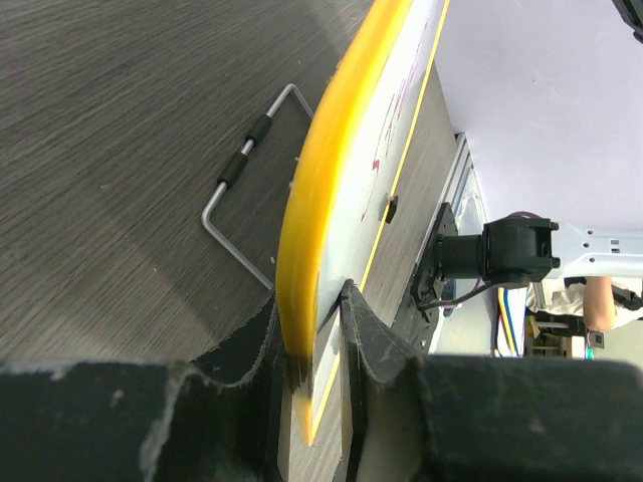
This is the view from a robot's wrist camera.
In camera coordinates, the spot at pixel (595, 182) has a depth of 28.2 inches.
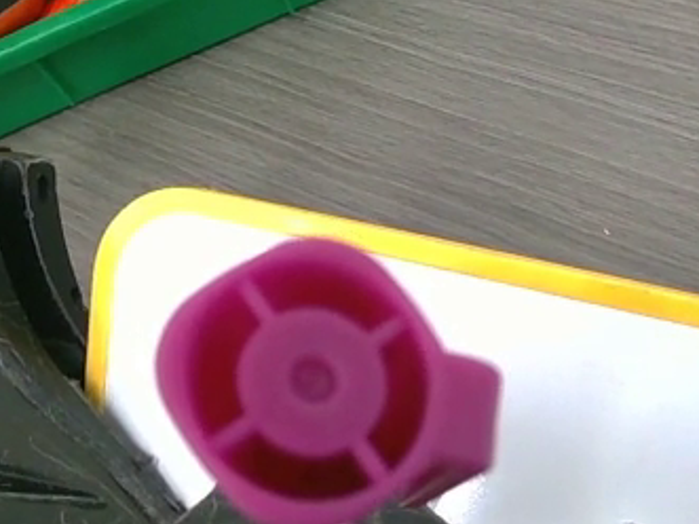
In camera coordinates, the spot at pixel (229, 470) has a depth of 2.6 inches.
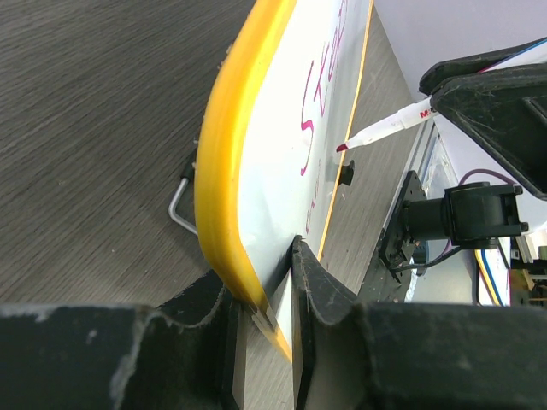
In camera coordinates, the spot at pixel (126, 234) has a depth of 8.4 inches.
